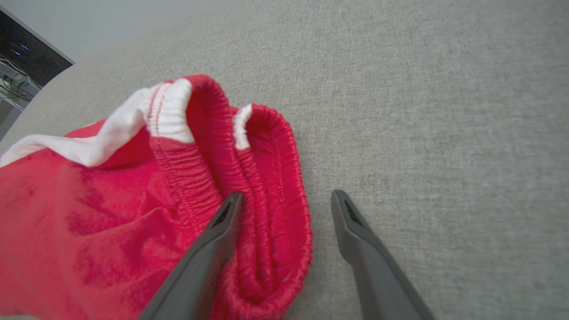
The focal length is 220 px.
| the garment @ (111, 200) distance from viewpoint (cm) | 12.9 |
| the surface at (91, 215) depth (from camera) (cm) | 12.8 |
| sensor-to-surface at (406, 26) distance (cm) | 12.6 |
